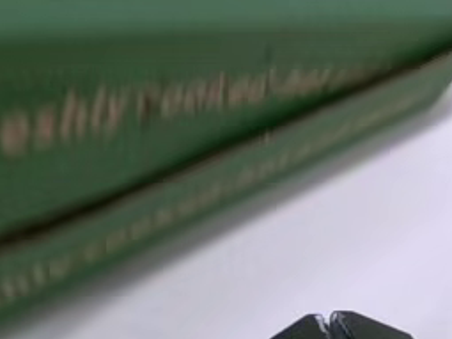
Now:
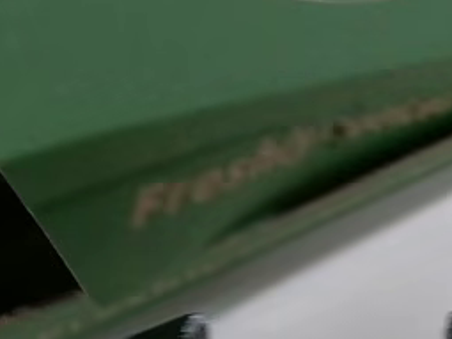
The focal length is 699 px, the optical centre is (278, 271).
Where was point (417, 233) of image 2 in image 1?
[281, 243]
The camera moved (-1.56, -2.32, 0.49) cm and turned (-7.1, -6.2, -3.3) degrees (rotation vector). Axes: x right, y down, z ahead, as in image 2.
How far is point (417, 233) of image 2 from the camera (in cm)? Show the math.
In image 1: (281, 243)
Lens distortion: small
Without the rotation = (281, 243) rotated by (7.1, 6.2, 3.3) degrees = (362, 157)
Parallax in y = 157 - 233 = -76 px
Pixels from centre = 157 - 271 = -114 px
Depth = (focal length * move down - pixels from centre * move ahead) / parallax = (699 * (-2.32) - (-114) * 0.49) / (-76) = (-1621.68 - (-55.86)) / (-76) = -1565.82 / (-76) = 20.6 cm
